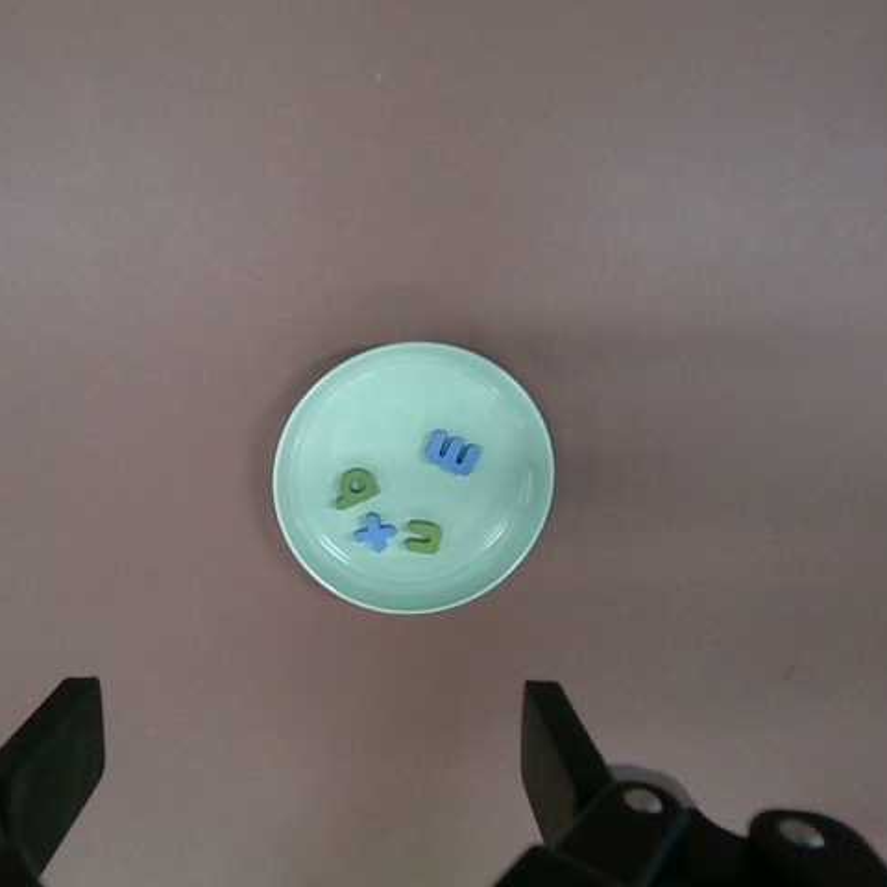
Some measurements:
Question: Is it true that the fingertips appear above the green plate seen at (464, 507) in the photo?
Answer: No.

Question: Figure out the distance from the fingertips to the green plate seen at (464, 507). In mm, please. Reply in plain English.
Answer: Estimated at 385mm.

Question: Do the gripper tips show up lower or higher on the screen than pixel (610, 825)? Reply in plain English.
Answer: In the image, the gripper tips appear higher than pixel (610, 825).

